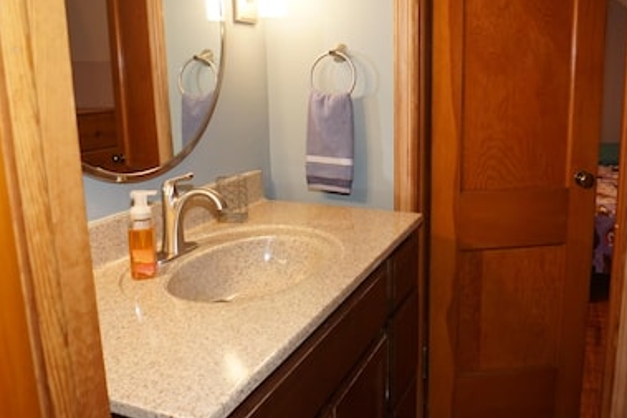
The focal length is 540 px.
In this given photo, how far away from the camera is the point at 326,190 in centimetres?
189

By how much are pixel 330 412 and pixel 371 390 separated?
0.28 metres

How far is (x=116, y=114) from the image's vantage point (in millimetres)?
1374

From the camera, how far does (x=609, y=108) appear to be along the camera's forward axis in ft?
14.9

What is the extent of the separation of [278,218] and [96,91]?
0.64 metres

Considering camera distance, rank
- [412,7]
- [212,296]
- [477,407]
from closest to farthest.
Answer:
[212,296], [412,7], [477,407]

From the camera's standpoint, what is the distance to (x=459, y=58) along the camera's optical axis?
70.4 inches

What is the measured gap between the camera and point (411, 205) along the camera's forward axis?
1.83 metres

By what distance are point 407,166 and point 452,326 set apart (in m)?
0.65

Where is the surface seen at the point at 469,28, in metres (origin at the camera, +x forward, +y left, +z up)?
(1.78, -0.53, 0.61)

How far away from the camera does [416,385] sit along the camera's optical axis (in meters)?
1.88

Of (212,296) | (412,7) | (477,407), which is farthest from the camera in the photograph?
(477,407)

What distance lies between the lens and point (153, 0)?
56.7 inches

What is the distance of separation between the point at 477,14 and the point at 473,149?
0.46 metres

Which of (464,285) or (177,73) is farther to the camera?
(464,285)

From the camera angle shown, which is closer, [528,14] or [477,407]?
[528,14]

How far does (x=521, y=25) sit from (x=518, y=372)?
129 cm

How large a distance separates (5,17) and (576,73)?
178 cm

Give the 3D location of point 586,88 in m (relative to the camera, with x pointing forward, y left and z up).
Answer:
(1.79, -0.94, 0.42)

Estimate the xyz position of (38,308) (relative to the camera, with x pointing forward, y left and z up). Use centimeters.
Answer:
(53, 25, -9)

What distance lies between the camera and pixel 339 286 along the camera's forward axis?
1141 mm

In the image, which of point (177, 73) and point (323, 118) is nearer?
point (177, 73)

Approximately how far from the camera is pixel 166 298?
3.75 feet
